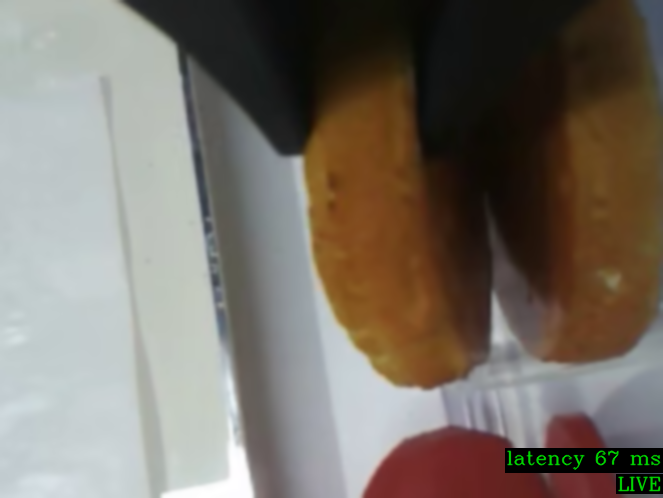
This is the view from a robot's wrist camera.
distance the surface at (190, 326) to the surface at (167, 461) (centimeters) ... 4.0
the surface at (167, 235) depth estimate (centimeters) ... 23.4
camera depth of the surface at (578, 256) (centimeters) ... 11.7
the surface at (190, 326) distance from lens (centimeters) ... 22.9
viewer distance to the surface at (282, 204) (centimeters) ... 23.3
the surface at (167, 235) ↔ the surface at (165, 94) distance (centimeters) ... 4.3
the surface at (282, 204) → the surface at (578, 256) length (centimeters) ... 12.9
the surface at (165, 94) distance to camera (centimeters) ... 23.8
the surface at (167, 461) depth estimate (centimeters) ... 22.4
